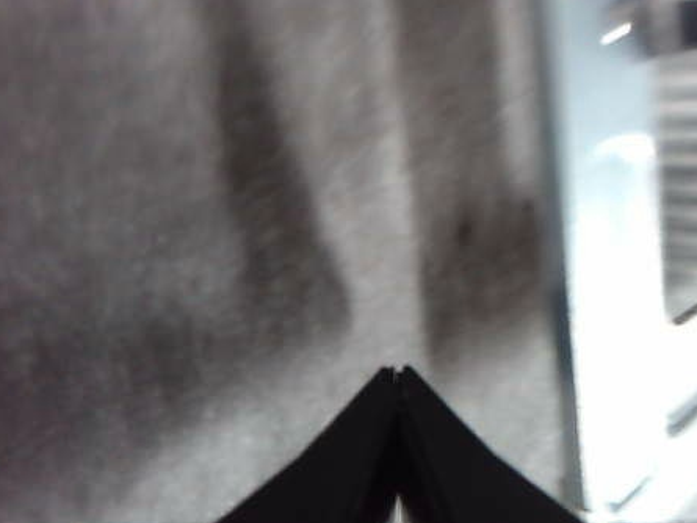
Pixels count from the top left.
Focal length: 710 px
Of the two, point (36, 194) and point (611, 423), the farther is point (611, 423).
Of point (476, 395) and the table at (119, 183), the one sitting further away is point (476, 395).
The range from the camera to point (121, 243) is 11.5 cm.
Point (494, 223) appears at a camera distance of 17.2 cm.
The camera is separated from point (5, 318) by 10.6 cm.
